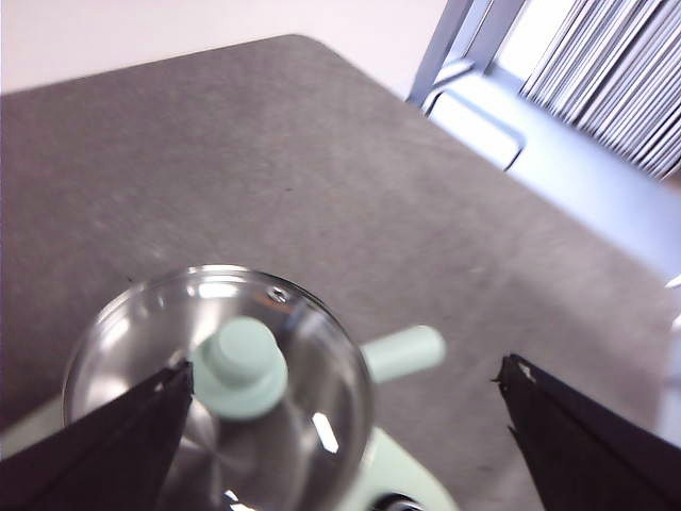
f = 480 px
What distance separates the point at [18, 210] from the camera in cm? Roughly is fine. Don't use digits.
Forty-five centimetres.
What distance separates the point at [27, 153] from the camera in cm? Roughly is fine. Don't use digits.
Fifty centimetres.
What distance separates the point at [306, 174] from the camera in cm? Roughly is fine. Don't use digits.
Sixty-three centimetres.
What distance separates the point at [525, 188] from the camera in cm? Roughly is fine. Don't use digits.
Seventy-eight centimetres.
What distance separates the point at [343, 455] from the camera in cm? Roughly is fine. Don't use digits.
Twenty-five centimetres.
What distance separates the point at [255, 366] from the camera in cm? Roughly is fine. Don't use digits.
Twenty-three centimetres.
